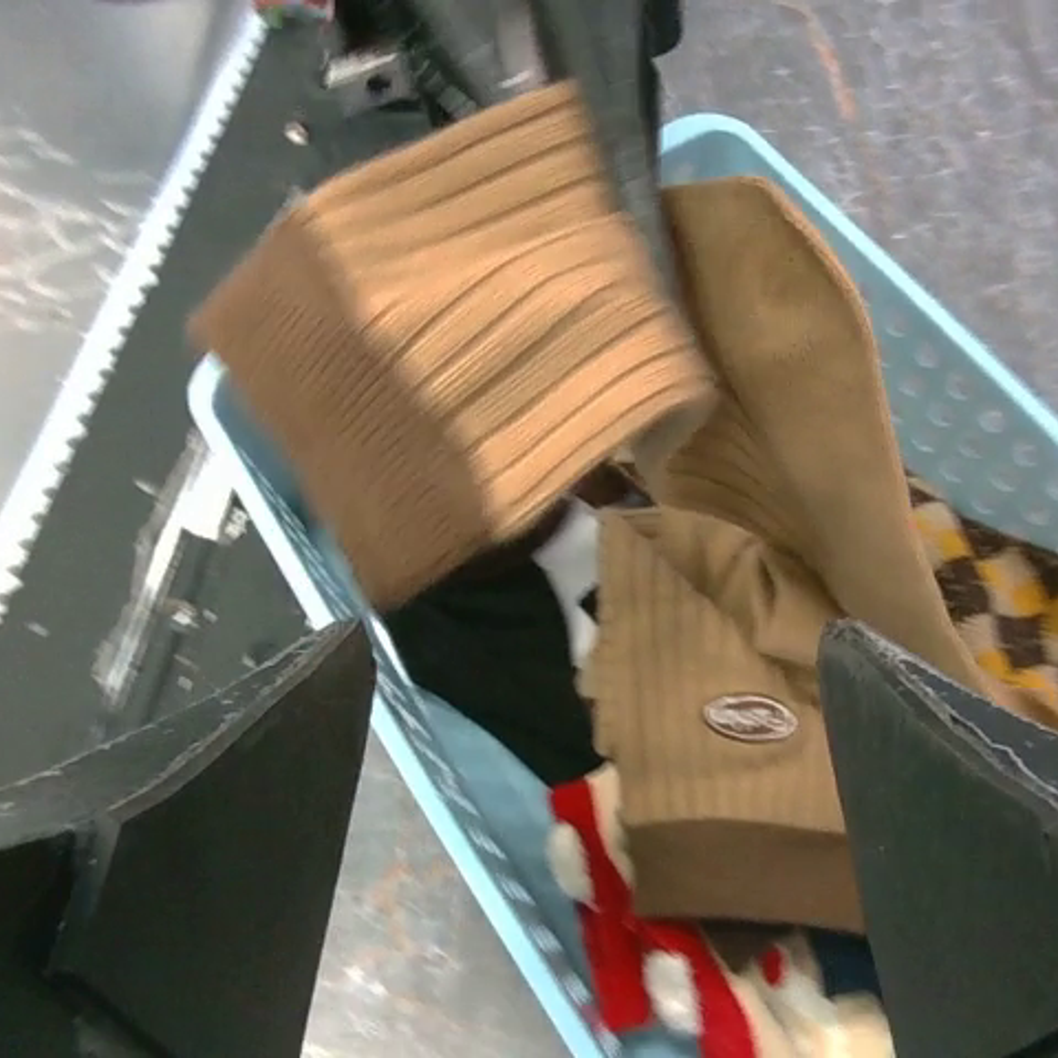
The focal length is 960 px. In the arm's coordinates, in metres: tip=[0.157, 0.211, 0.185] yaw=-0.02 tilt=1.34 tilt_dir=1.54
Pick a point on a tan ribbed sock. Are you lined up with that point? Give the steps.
Tan ribbed sock: at (441, 329)
Spot straight below the gripper: (590, 816)
Error right in the image ≈ -0.024 m
Error up in the image ≈ 0.040 m
Image right, in the arm's axes = (cos(yaw), sin(yaw)) = (cos(-0.02), sin(-0.02)) = (1.000, -0.020)
Image up, in the arm's axes = (-sin(yaw), cos(yaw)) = (0.020, 1.000)
Move = error right × image right + error up × image up = -0.024 × (1.000, -0.020) + 0.040 × (0.020, 1.000) = (-0.023, 0.040) m
Goal = tip + move = (0.157, 0.211) + (-0.023, 0.040) = (0.134, 0.251) m
Distance to move = √((-0.023)² + 0.040²) = 0.046 m
Lined up (within 0.02 m)? 0.046 ≥ 0.02, so no
